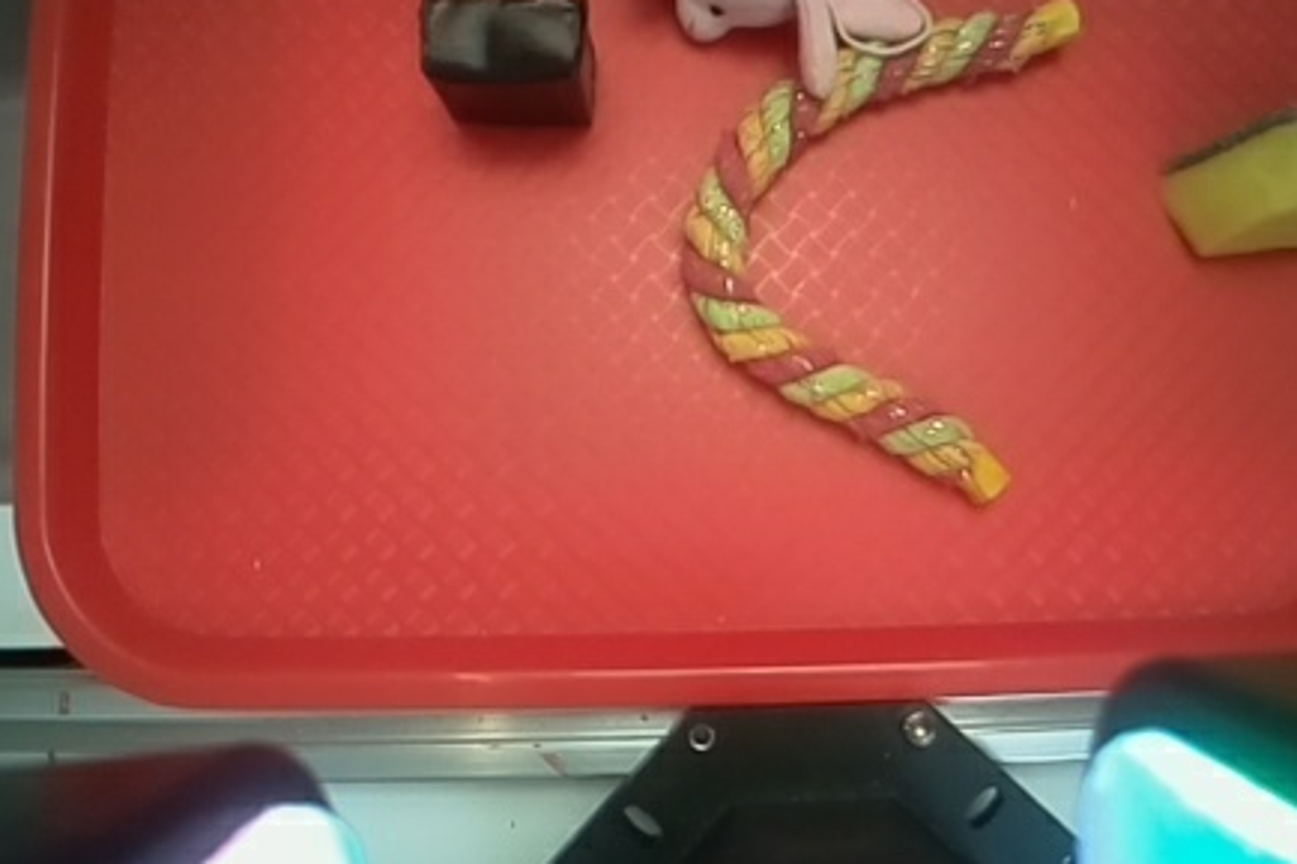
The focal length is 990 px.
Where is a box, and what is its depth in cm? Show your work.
Location: (509, 52)
Opposite edges: (422, 56), (593, 56)
Size in pixels = 593 − 422 = 171 px
Real size ≈ 4.2 cm
Distance = focal length × real size ÷ size in pixels = 990 × 4.2 ÷ 171 = 24.3 cm
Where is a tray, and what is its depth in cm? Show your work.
Location: (369, 473)
Opposite edges: (25, 216), (1164, 216)
Size in pixels = 1164 − 25 = 1139 px
Real size ≈ 33.0 cm
Distance = focal length × real size ÷ size in pixels = 990 × 33.0 ÷ 1139 = 28.7 cm
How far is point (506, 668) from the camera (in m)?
0.267
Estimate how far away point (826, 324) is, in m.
0.285
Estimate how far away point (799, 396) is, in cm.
28.0
